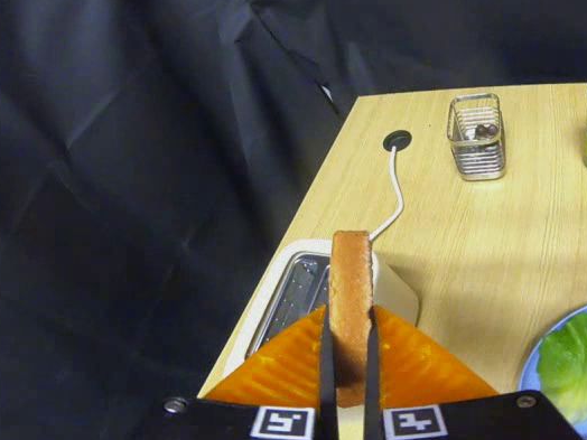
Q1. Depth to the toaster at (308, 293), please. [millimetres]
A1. 392 mm

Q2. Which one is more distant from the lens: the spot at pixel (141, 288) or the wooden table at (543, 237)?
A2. the spot at pixel (141, 288)

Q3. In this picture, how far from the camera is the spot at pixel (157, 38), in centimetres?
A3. 73.8 cm

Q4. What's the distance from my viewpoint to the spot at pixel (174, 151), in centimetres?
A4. 84.1 cm

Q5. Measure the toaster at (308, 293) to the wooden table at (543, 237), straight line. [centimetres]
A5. 30.7 cm

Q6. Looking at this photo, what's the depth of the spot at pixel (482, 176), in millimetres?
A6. 487 mm

